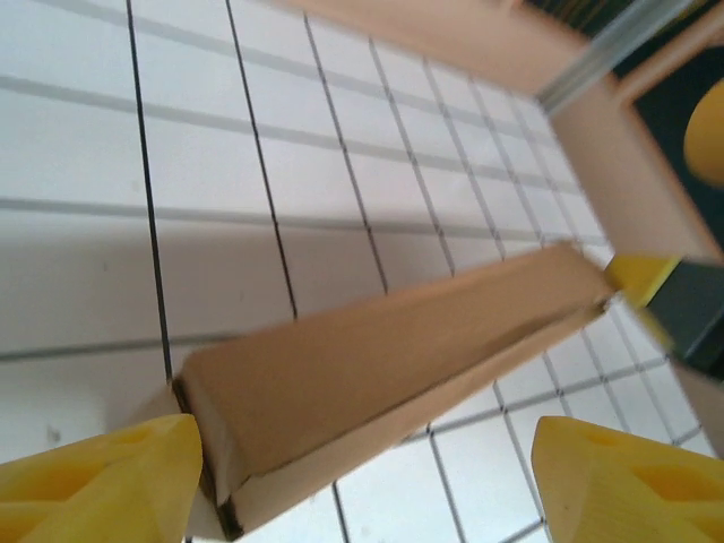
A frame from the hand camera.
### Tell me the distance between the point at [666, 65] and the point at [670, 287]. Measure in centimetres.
About 67.4 cm.

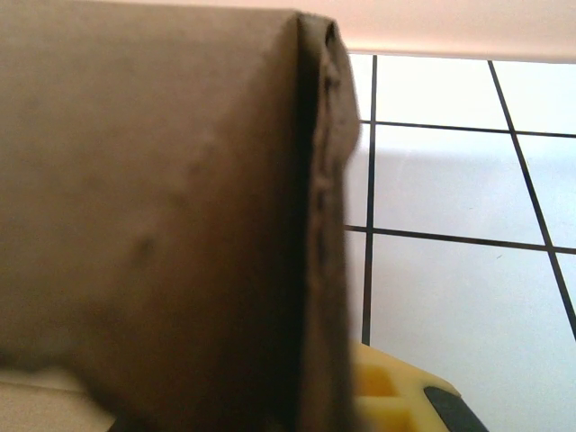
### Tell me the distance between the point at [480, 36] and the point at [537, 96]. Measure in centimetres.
About 9.3 cm.

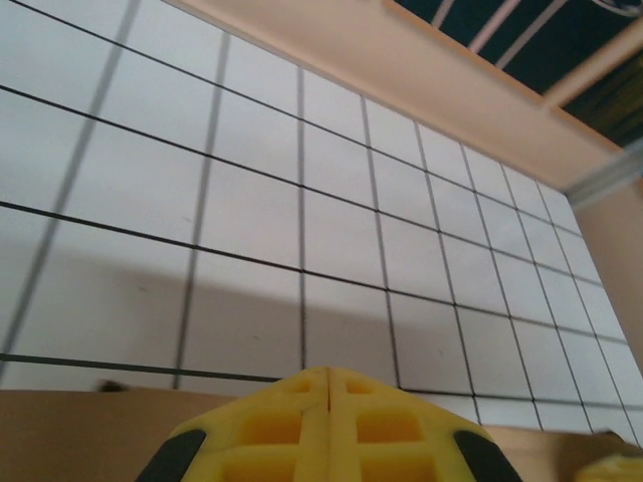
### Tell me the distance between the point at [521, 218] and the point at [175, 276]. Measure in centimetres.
About 56.0 cm.

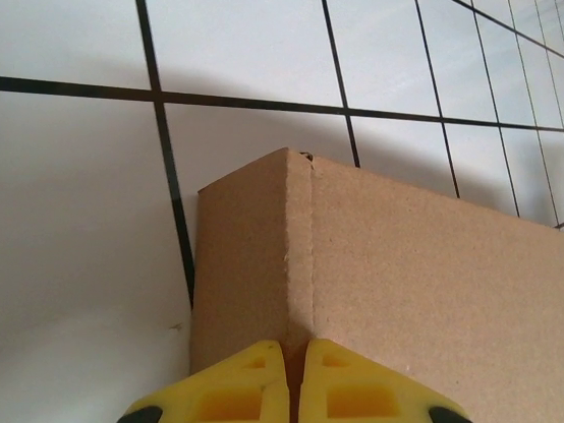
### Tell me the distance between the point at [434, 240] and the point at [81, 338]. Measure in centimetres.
About 10.9 cm.

